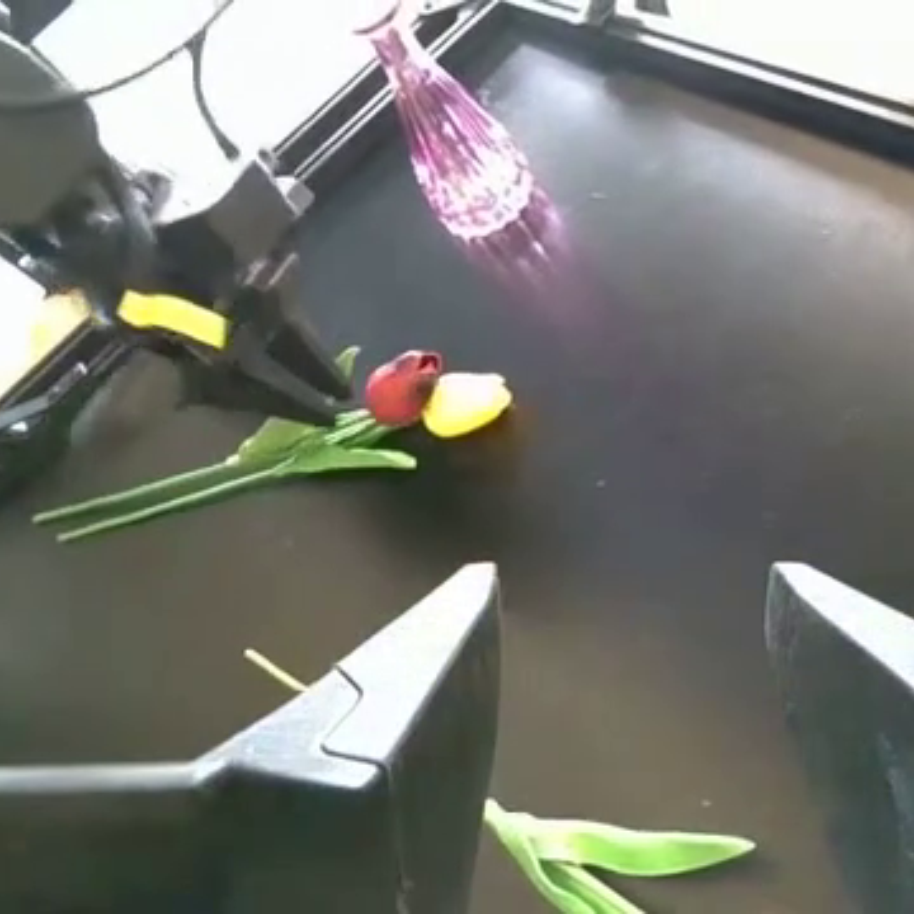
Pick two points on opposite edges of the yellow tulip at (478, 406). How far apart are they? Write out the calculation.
Actual size ~ 4.7 cm
Edge pixels: (425, 406), (509, 406)
Size in the image = 509 - 425 = 84 px
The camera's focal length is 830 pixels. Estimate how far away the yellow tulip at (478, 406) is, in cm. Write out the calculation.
Depth = focal length * actual size / size in the image = 830 * 4.7 / 84 = 46.4 cm
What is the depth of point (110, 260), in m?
0.365
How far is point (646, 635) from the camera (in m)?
0.372
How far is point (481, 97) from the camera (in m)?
0.636
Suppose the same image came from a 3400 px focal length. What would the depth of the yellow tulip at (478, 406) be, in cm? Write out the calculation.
Depth = focal length * actual size / size in the image = 3400 * 4.7 / 84 = 190.2 cm
